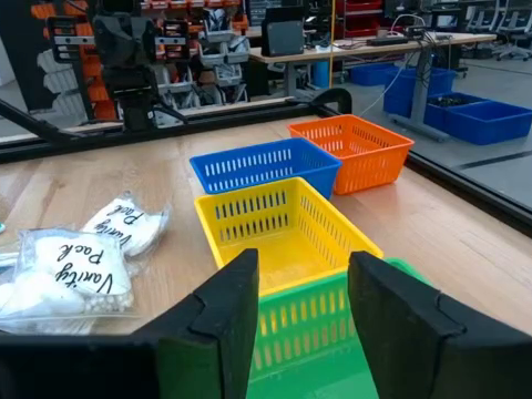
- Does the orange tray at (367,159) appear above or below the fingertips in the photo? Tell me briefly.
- In the photo, the orange tray at (367,159) is above the fingertips.
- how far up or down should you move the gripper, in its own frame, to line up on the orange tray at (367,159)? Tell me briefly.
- It's 4.7 cm down in the gripper's frame.
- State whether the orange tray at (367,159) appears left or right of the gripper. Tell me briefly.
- Right, as far as I can tell.
